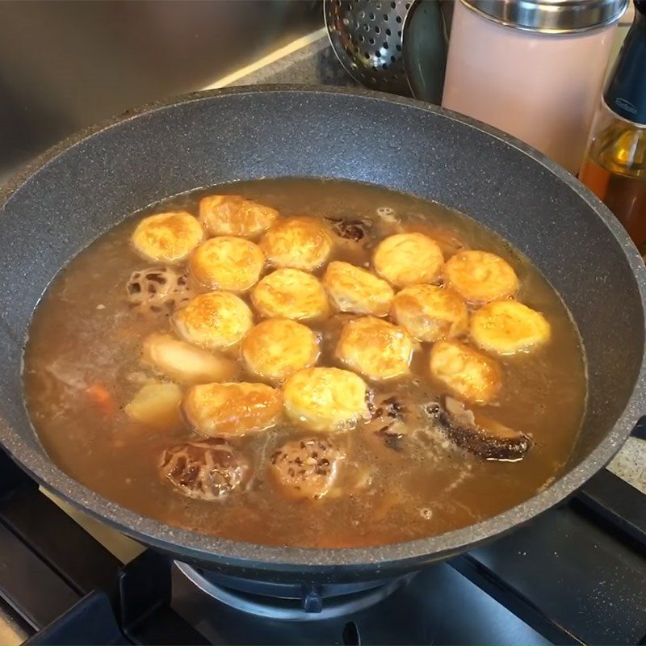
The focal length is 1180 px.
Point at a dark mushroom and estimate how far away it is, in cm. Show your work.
Pixel: (481, 434)
Edge pixels: (439, 413), (524, 455)
Size in the image = √((524 - 439)² + (455 - 413)²) = 95 px
Physical size ≈ 4.4 cm
Distance = focal length × physical size / size in the image = 1180 × 4.4 / 95 = 54.7 cm
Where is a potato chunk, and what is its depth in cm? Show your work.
Pixel: (186, 361)
Edge pixels: (143, 348), (235, 375)
Size in the image = √((235 - 143)² + (375 - 348)²) = 96 px
Physical size ≈ 4.7 cm
Distance = focal length × physical size / size in the image = 1180 × 4.7 / 96 = 57.8 cm
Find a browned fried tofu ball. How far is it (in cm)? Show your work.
Pixel: (167, 237)
Edge pixels: (132, 243), (203, 230)
Size in the image = √((203 - 132)² + (243 - 230)²) = 72 px
Physical size ≈ 3.8 cm
Distance = focal length × physical size / size in the image = 1180 × 3.8 / 72 = 62.3 cm
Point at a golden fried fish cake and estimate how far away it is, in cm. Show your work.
Pixel: (232, 408)
Edge pixels: (182, 409), (282, 406)
Size in the image = √((282 - 182)² + (409 - 406)²) = 100 px
Physical size ≈ 4.6 cm
Distance = focal length × physical size / size in the image = 1180 × 4.6 / 100 = 54.3 cm
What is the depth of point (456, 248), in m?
0.644
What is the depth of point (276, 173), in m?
0.686
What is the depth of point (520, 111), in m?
0.666
